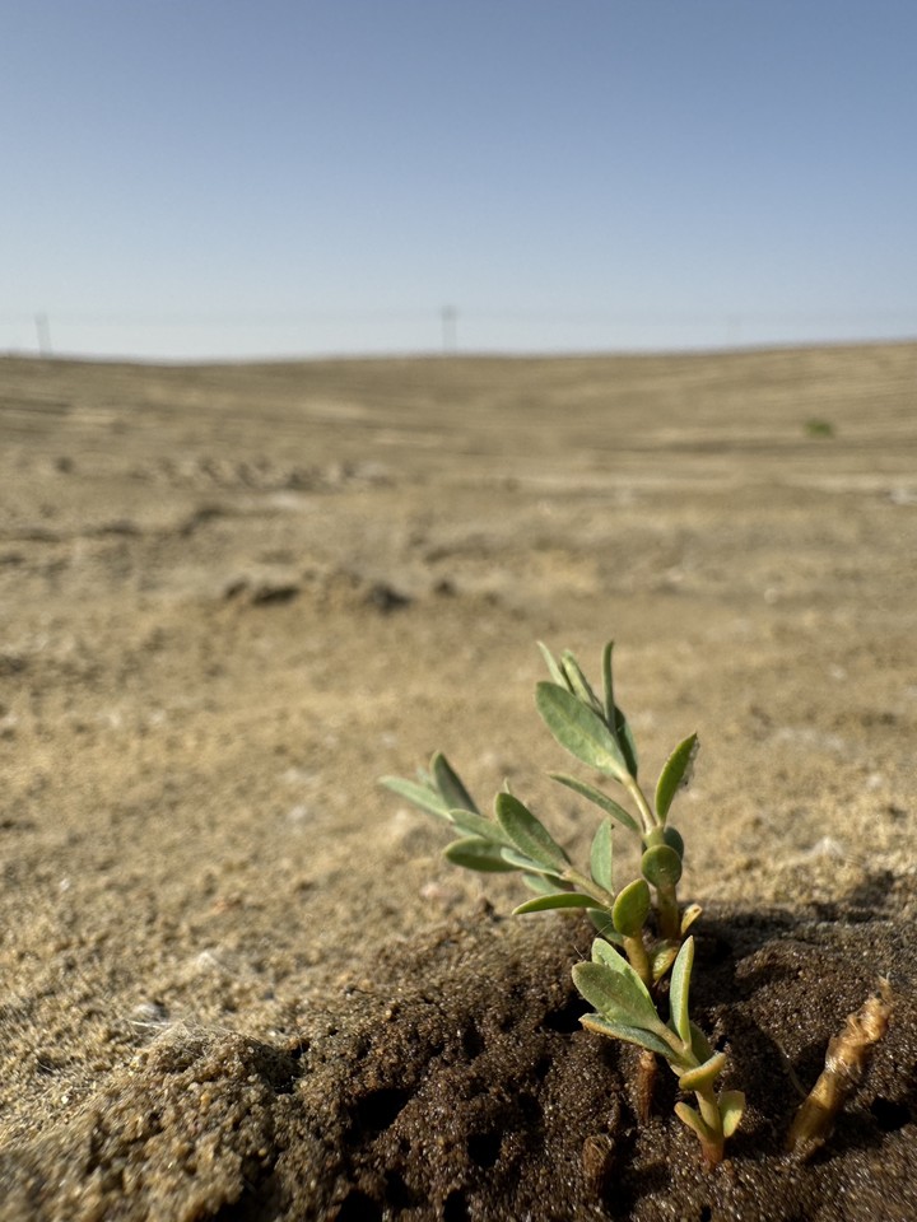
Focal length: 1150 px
How far back from the lens is the dry root at (839, 1073)?
I'd say 12.0cm.
The pale green leaf at (682, 990) is how far from the camera?
Close to 11.9cm.
Checking: how far is the spot at (744, 1013) from my camera right now?
13.4cm, roughly.
